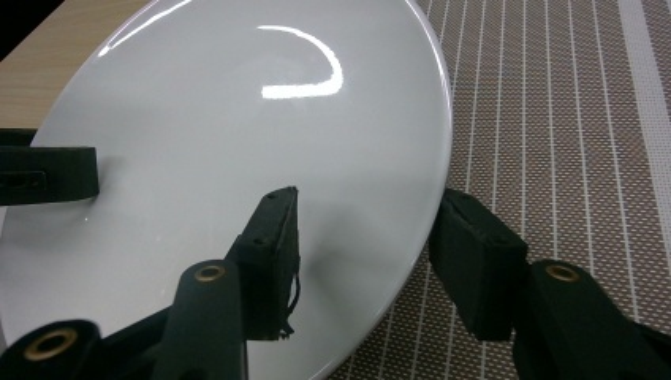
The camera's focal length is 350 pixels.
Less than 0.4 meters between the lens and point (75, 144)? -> Yes.
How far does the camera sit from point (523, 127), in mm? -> Roughly 183 millimeters.
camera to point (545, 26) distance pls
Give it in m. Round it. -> Roughly 0.22 meters.
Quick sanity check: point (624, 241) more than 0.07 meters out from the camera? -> Yes.
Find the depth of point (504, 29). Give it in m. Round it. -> Roughly 0.23 meters.
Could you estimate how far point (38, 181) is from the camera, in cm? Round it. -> Roughly 14 centimeters.
